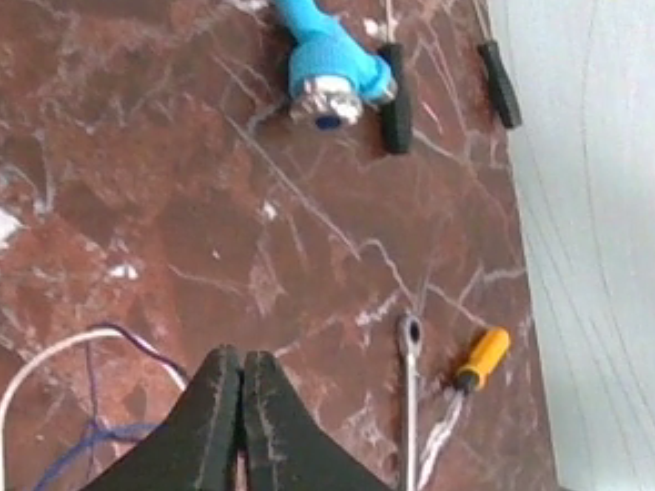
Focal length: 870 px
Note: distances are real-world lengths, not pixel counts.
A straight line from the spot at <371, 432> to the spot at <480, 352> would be 14.6 cm long.
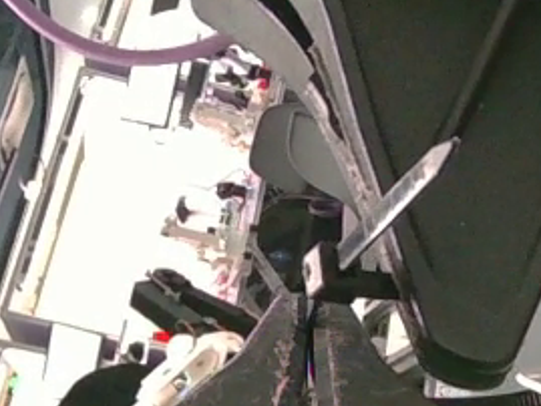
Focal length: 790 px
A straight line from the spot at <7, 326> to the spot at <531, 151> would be 368.1 cm long.
